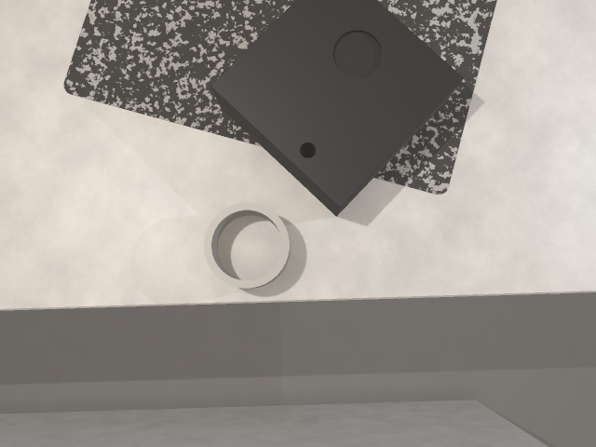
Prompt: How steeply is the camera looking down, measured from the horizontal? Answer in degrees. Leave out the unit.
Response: 84

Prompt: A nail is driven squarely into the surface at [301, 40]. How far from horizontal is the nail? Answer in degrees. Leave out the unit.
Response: 90

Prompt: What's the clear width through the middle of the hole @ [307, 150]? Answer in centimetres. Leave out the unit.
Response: 1.7

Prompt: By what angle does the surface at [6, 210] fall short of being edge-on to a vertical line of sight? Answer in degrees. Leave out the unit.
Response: 90

